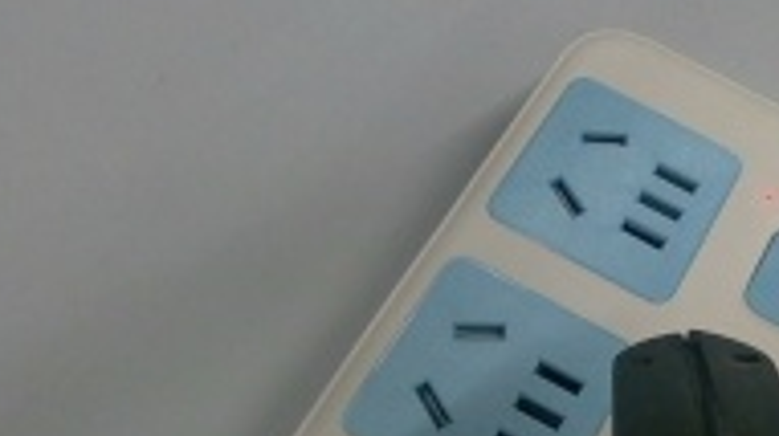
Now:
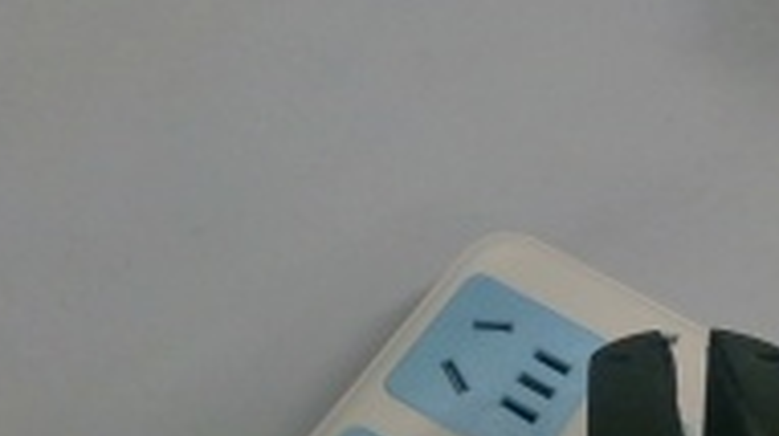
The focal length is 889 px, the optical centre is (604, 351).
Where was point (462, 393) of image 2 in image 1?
[577, 216]
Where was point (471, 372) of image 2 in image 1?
[584, 192]
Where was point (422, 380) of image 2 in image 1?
[529, 202]
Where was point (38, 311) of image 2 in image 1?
[66, 137]
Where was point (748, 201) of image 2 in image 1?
out of view
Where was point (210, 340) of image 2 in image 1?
[266, 166]
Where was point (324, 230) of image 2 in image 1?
[382, 36]
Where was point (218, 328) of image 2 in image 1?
[273, 152]
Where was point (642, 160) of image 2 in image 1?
out of view
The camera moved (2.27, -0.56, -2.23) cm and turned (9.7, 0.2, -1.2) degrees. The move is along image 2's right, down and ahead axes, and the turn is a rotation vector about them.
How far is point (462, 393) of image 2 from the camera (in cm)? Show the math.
Same point in image 1: (577, 216)
Lens distortion: small
Corrected for the turn = (577, 216) rotated by (-9.7, -0.2, 1.2) degrees = (575, 367)
Parallax in x = 575 - 462 = 113 px
Pixels from centre = 575 - 604 = -29 px
Depth = (focal length × move right - pixels from centre × move ahead) / parallax = (889 × 2.27 - (-29) × (-2.23)) / 113 = (2018.03 - 64.67) / 113 = 1953.36 / 113 = 17.3 cm
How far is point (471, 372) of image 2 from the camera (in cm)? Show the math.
Same point in image 1: (584, 192)
Lens distortion: small
Corrected for the turn = (584, 192) rotated by (-9.7, -0.2, 1.2) degrees = (583, 344)
Parallax in x = 583 - 471 = 112 px
Pixels from centre = 583 - 604 = -21 px
Depth = (focal length × move right - pixels from centre × move ahead) / parallax = (889 × 2.27 - (-21) × (-2.23)) / 112 = (2018.03 - 46.83) / 112 = 1971.2 / 112 = 17.6 cm
